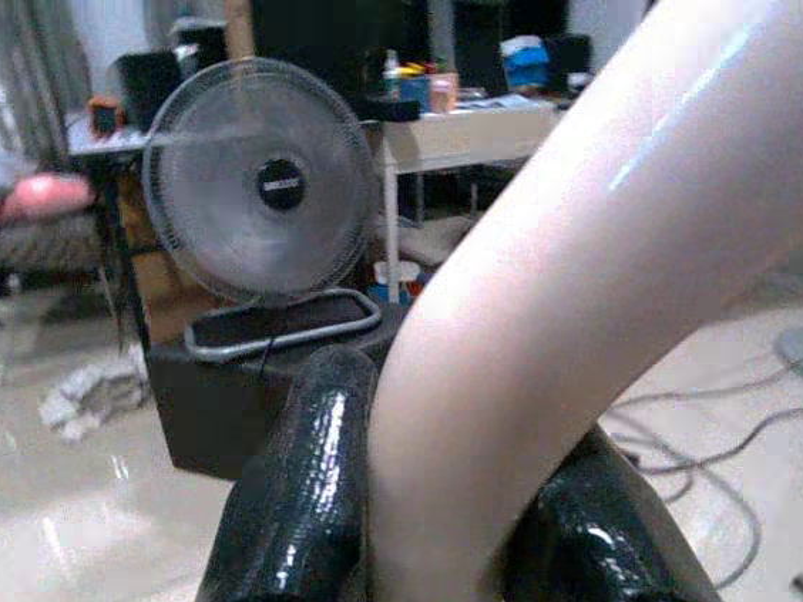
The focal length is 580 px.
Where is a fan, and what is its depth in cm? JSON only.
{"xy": [256, 174], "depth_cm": 98.4}
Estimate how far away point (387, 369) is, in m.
0.067
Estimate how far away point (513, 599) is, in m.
0.066
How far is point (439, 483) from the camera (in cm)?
6.2
